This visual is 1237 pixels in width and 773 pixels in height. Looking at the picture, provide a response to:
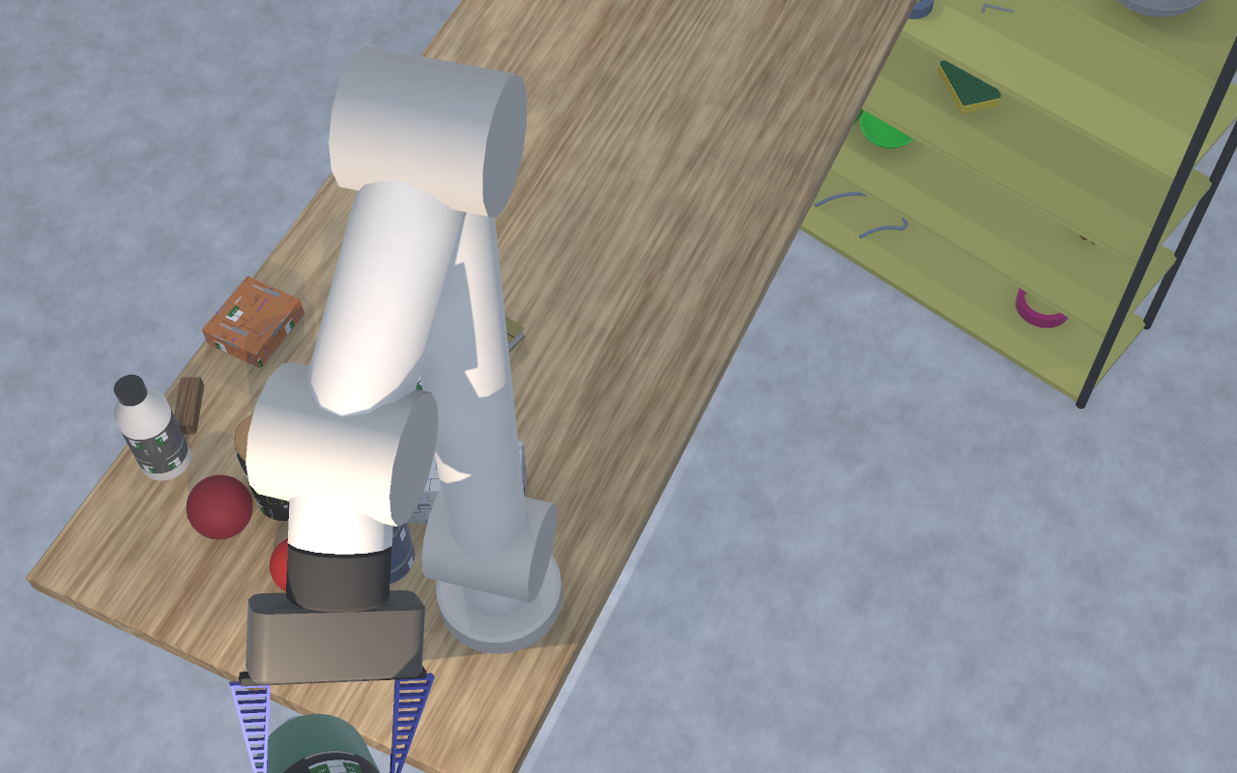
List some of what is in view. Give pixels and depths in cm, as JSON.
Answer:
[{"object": "ball", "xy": [219, 506], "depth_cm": 152.3}, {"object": "box", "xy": [253, 322], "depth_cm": 169.1}]

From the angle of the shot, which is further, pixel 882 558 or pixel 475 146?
pixel 882 558

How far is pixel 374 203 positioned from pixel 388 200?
10 mm

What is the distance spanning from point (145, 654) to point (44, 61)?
139.5 cm

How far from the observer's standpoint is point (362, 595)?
103.3 centimetres

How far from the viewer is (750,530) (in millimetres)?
2496

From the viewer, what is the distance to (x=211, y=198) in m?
2.91

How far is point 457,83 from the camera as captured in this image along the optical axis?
0.95m

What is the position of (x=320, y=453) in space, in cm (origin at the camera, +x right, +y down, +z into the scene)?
(-19.8, 4.5, 100.3)

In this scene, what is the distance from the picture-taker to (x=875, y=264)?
2.79m

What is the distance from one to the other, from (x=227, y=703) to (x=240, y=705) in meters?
1.37

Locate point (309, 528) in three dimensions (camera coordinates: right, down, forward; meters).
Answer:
(-0.209, 0.096, 1.023)

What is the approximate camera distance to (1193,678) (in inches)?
92.20

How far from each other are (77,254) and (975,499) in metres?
1.70

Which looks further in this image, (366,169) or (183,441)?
(183,441)

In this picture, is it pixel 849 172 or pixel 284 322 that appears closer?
pixel 284 322

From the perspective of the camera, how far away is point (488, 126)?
0.94 metres

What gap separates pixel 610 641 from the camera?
2.39 m
